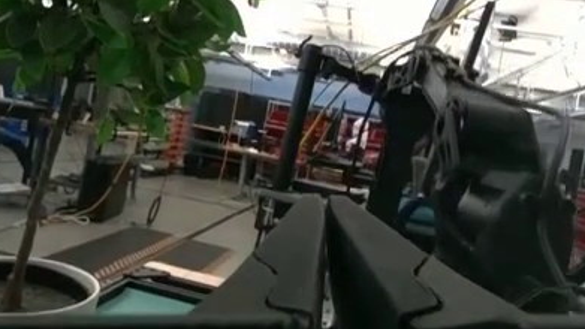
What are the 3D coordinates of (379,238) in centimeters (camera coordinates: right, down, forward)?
(1.5, 1.2, 8.3)

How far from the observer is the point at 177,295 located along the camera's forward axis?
0.812 metres

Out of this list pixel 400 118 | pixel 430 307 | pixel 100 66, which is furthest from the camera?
pixel 400 118

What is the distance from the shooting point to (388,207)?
26.39 inches

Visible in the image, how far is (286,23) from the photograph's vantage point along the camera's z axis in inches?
193.06

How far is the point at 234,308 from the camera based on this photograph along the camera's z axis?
0.060 meters

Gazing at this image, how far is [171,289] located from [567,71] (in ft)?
15.503

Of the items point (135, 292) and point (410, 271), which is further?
point (135, 292)

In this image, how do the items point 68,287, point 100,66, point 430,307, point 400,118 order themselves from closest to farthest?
point 430,307 → point 100,66 → point 68,287 → point 400,118

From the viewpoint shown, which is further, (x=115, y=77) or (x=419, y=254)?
(x=115, y=77)

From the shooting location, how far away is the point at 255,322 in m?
0.036

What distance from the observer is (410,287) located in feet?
0.218

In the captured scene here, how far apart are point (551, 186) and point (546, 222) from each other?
0.024 metres

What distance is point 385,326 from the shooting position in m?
0.068

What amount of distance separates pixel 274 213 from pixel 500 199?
978 mm

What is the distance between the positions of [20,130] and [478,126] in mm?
4981

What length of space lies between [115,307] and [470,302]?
74.8 cm

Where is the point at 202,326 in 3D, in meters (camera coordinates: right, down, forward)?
(-0.006, 0.012, 0.035)

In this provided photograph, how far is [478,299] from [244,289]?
30 millimetres

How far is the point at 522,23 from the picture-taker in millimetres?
4553

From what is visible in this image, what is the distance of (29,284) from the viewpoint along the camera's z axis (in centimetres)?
43.7

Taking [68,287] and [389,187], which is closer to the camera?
[68,287]

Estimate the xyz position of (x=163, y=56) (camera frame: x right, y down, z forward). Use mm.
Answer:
(-96, -80, 353)
